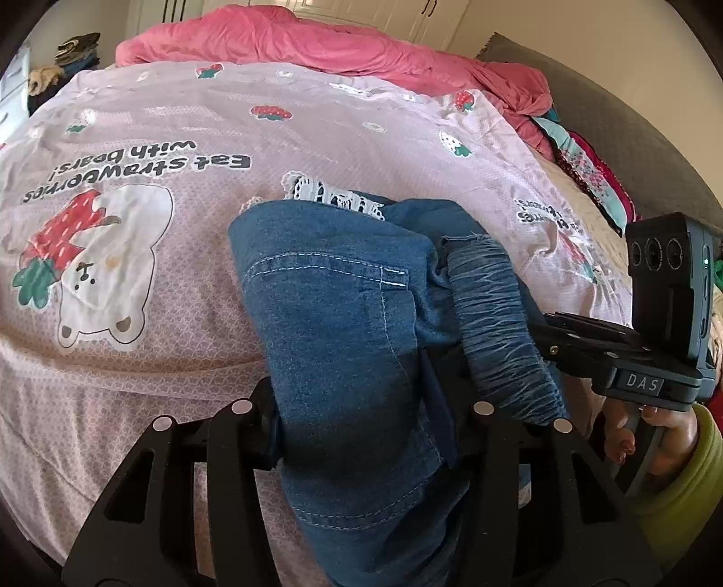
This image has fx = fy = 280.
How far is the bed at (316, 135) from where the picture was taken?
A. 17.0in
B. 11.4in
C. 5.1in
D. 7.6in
B. 11.4in
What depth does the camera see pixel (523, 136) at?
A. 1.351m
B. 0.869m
B. 0.869m
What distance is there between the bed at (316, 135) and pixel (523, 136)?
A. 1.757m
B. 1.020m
B. 1.020m
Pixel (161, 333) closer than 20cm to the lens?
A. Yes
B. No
A. Yes
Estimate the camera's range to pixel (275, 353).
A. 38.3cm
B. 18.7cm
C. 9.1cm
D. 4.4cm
C. 9.1cm
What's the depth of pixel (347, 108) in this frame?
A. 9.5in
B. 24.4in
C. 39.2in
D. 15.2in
D. 15.2in
